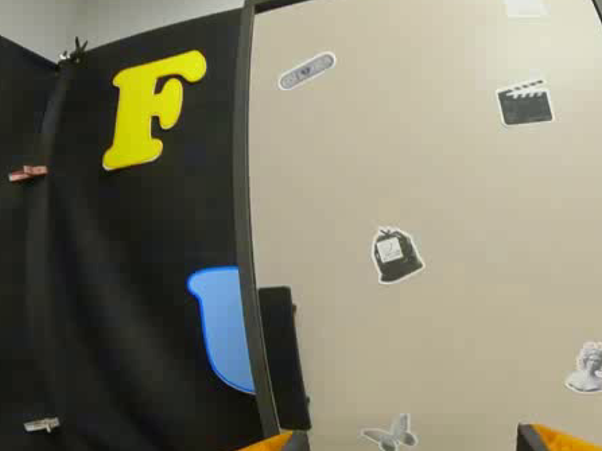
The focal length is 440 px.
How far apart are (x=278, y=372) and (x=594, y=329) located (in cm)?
28.7

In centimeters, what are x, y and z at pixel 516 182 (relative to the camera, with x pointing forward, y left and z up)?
(33.7, -17.8, 4.4)

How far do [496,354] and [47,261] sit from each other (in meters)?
0.995

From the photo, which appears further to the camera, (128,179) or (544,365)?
(128,179)

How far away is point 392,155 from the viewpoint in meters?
0.382

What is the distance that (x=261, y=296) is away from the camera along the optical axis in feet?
1.350

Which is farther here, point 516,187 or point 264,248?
point 264,248

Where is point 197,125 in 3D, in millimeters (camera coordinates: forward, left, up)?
(949, 239, 251)

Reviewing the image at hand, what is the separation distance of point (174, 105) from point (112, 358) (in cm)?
65.9

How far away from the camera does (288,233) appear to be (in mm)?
411

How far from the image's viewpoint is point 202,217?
2.967 feet

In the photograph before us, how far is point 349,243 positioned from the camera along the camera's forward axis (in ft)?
1.269

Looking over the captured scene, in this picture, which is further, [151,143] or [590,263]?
[151,143]

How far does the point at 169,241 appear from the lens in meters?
0.913

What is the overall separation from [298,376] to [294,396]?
2.4cm

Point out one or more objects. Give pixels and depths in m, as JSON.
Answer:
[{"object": "clapperboard", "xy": [525, 102], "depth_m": 0.341}, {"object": "dark vertical handle", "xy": [284, 358], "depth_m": 0.392}, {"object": "butterfly", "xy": [389, 436], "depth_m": 0.354}, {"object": "shoe cabinet", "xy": [454, 284], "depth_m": 0.347}]

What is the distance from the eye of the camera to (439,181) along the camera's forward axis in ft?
1.191

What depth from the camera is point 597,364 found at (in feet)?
0.954
